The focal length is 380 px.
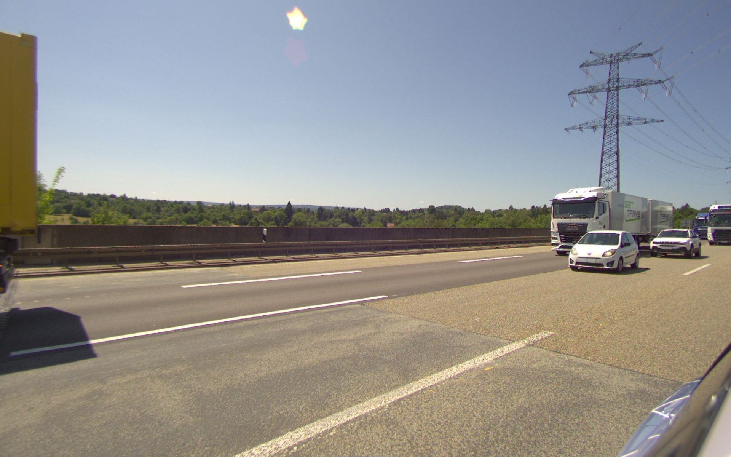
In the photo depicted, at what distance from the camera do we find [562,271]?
1343 centimetres

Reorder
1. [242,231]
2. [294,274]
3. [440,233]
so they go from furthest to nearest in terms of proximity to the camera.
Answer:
1. [440,233]
2. [242,231]
3. [294,274]

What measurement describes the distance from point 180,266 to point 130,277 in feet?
8.55

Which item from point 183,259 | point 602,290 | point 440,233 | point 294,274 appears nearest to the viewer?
point 602,290

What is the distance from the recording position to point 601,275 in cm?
1225

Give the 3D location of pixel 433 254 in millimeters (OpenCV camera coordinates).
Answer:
(4025, 1601, 21024)

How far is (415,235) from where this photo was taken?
23.8m

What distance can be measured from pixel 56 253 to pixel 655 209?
34.5 metres

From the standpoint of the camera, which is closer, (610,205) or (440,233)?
(610,205)

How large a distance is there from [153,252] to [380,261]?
8.64 meters

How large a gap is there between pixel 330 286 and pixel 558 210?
17.3 meters

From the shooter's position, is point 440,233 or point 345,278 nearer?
point 345,278

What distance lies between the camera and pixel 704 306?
24.4 feet

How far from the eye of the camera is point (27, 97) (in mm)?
5297

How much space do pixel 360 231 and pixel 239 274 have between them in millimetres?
10043

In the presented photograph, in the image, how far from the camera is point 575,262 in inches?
547

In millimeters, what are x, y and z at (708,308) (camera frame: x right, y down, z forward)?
(6734, 1564, 7320)

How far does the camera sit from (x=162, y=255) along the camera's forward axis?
1429 cm

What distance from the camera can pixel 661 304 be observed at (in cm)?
757

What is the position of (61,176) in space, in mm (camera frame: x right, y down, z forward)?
(-13910, -2129, 17555)

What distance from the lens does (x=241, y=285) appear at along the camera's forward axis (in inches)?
378

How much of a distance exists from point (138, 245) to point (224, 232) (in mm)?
3636

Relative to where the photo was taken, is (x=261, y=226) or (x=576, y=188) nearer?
(x=261, y=226)
